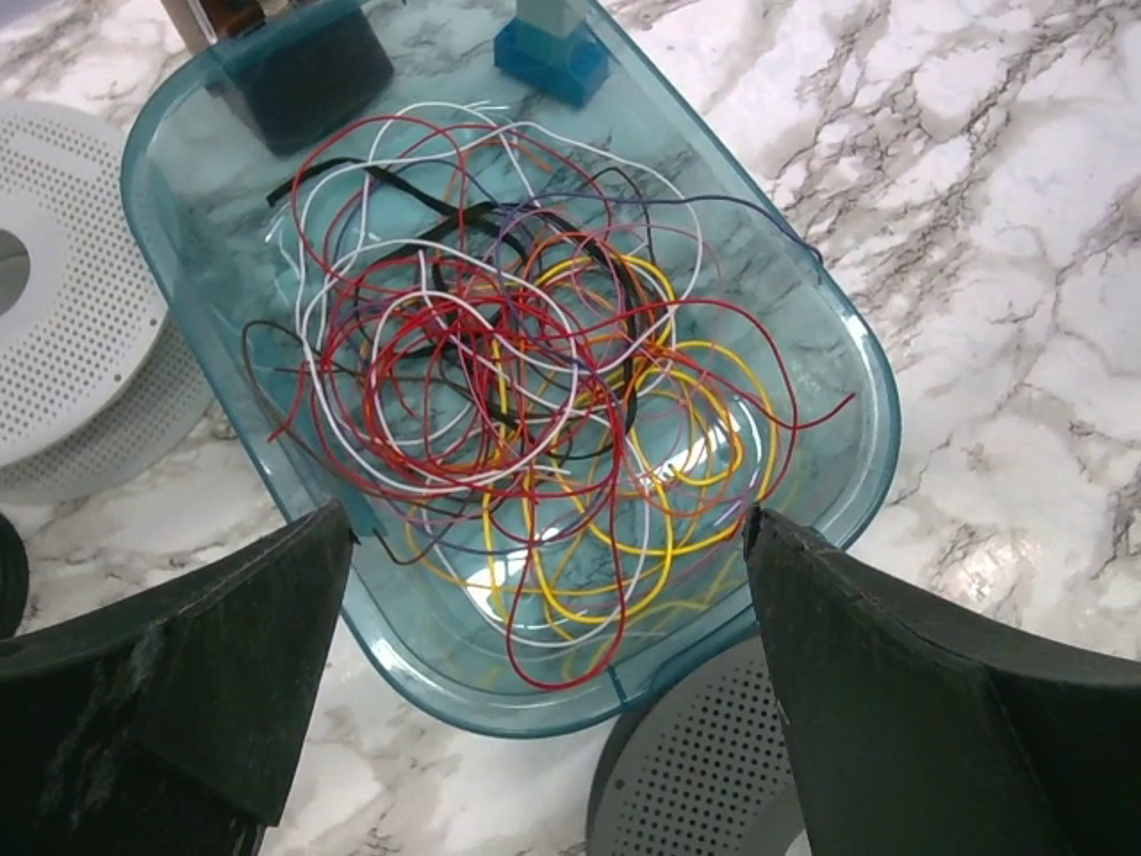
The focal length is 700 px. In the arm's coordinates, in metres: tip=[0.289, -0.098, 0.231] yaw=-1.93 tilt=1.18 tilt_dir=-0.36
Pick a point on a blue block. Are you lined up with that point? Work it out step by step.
Blue block: at (567, 70)
Going straight down, the gripper lands at: (563, 601)
Gap right in the picture ≈ 0.003 m
Gap up in the picture ≈ 0.305 m
Picture right, in the arm's axes = (cos(yaw), sin(yaw)) = (cos(-1.93), sin(-1.93)) = (-0.352, -0.936)
Picture up, in the arm's axes = (-sin(yaw), cos(yaw)) = (0.936, -0.352)
Move = gap right · picture right + gap up · picture up = 0.003 · (-0.352, -0.936) + 0.305 · (0.936, -0.352) = (0.284, -0.110) m
New position = tip + move = (0.289, -0.098) + (0.284, -0.110) = (0.573, -0.208) m
Distance to move = √(0.284² + (-0.110)²) = 0.305 m
Lined up (within 0.02 m)? 0.305 ≥ 0.02, so no
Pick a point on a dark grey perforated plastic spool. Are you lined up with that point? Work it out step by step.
Dark grey perforated plastic spool: at (699, 783)
Going straight down, the gripper lands at: (563, 601)
Gap right in the picture ≈ 0.054 m
Gap up in the picture ≈ -0.075 m
Picture right, in the arm's axes = (cos(yaw), sin(yaw)) = (cos(-1.93), sin(-1.93)) = (-0.352, -0.936)
Picture up, in the arm's axes = (-sin(yaw), cos(yaw)) = (0.936, -0.352)
Move = gap right · picture right + gap up · picture up = 0.054 · (-0.352, -0.936) + (-0.075) · (0.936, -0.352) = (-0.089, -0.024) m
New position = tip + move = (0.289, -0.098) + (-0.089, -0.024) = (0.200, -0.122) m
Distance to move = √((-0.089)² + (-0.024)²) = 0.092 m
Lined up (within 0.02 m)? 0.092 ≥ 0.02, so no
